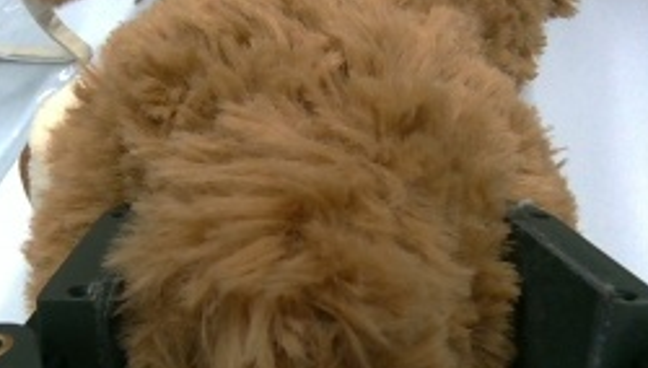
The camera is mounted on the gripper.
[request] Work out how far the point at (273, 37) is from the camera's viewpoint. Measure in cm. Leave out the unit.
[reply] 8.5
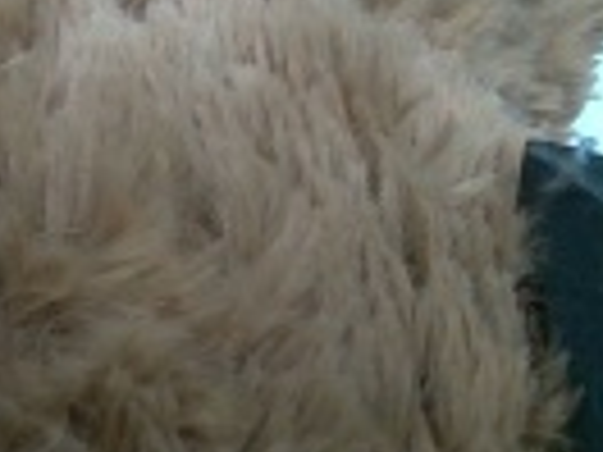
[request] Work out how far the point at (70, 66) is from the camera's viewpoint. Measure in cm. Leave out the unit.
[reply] 9.9
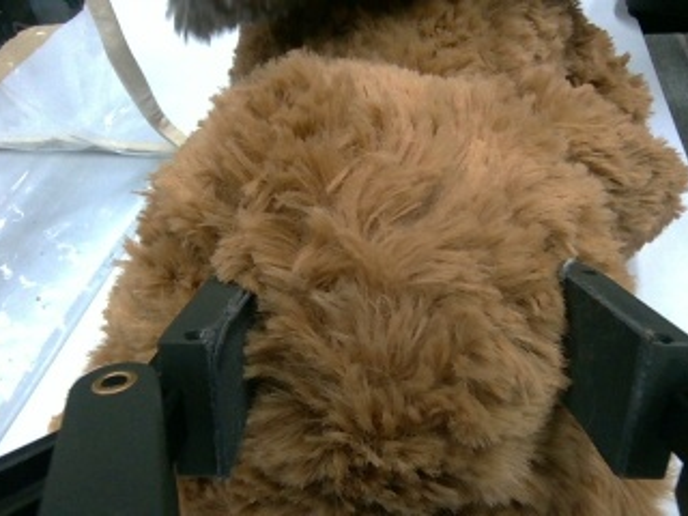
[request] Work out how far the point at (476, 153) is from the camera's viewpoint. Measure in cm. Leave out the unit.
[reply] 9.0
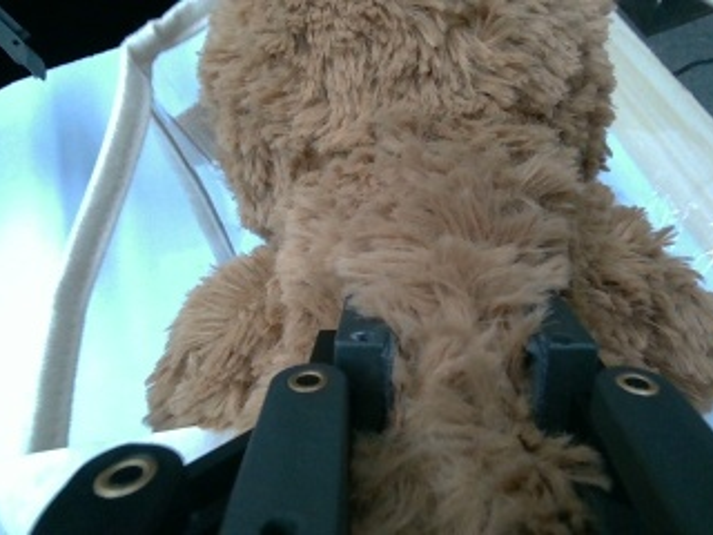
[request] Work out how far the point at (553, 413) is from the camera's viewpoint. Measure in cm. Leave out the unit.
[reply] 7.5
